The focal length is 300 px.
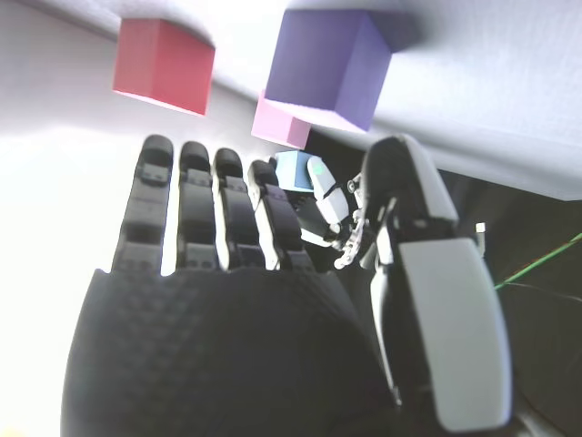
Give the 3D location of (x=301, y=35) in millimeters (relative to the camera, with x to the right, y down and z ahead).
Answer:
(1, -125, 182)

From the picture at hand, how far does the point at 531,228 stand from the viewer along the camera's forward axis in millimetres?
846

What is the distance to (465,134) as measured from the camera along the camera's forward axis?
15.11 inches

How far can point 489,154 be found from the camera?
46.6 cm

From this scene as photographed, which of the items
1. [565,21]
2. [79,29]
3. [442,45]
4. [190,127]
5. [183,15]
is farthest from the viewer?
[190,127]

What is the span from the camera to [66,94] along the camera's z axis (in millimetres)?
387

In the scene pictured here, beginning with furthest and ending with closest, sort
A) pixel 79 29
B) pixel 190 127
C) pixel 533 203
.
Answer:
pixel 533 203
pixel 190 127
pixel 79 29

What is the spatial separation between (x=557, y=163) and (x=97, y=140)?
65.1cm

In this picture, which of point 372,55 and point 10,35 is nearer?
point 372,55

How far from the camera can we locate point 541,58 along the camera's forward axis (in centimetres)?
15.9

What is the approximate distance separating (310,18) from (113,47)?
37.3cm

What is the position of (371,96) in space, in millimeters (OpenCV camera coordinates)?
(48, -96, 203)

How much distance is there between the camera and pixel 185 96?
1.005ft

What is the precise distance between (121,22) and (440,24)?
0.304 m

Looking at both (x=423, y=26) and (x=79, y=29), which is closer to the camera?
(x=423, y=26)

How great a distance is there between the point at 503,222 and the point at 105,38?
39.79 inches

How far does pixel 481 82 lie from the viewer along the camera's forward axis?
0.701 feet

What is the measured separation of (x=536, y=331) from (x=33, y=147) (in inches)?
47.37

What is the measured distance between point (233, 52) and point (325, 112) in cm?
19.8

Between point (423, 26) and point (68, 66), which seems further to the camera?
point (68, 66)

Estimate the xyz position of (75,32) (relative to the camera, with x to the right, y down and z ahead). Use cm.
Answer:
(-28.4, -26.3, 36.7)

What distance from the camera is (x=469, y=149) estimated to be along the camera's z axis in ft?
1.561

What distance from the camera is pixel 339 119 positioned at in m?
0.192
